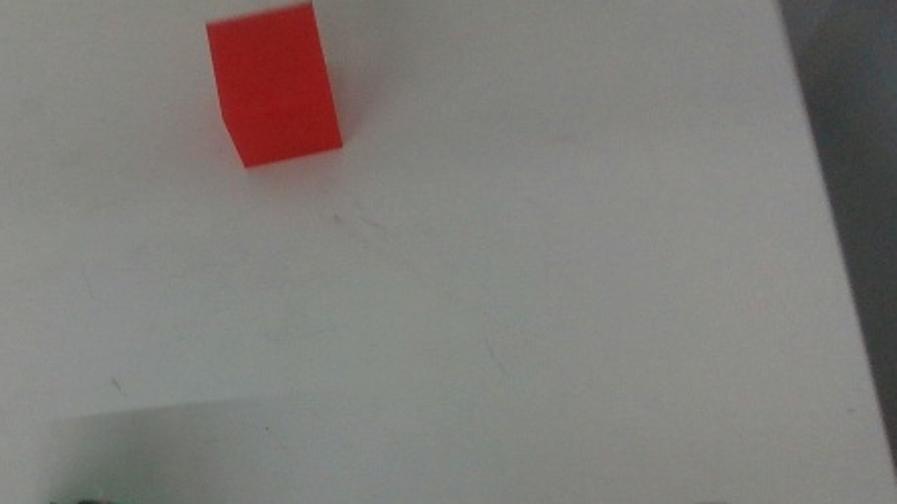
Prompt: Would the red cube located at (265, 47) be cut away before the middle if you cropped the photo bit by bit from its right side?
Response: No

Prompt: Would taping a card over the right half of the image leave the red cube located at (265, 47) mostly uncovered?
Response: Yes

